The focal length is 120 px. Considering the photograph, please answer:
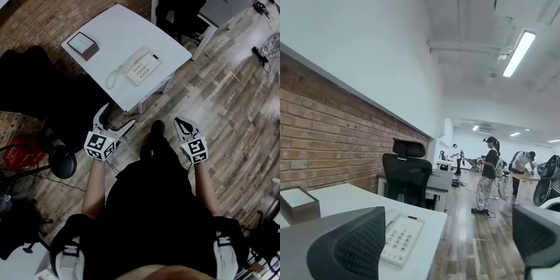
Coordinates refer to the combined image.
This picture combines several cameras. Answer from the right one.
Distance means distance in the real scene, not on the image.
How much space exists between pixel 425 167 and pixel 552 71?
144.68 inches

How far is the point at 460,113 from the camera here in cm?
330.1

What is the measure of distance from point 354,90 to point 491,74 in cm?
265.8

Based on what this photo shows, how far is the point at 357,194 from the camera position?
2.592 ft

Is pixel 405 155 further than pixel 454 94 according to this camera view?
No

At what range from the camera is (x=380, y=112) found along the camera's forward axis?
4.501 feet

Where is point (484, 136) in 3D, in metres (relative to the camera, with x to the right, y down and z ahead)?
(2.691, -0.178, 4.815)

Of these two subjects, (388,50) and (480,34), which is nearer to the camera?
(388,50)

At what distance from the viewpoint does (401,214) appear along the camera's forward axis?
1.655ft

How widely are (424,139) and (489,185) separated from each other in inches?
70.69

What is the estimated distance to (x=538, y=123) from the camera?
2584 millimetres

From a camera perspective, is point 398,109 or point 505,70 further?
point 505,70

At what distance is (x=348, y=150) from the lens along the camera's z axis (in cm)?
103.5

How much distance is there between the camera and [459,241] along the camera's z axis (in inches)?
50.28

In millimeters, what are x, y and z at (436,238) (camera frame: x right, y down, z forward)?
(49, 420, 444)

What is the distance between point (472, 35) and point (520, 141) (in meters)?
4.622

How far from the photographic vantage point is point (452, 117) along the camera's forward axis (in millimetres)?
3370
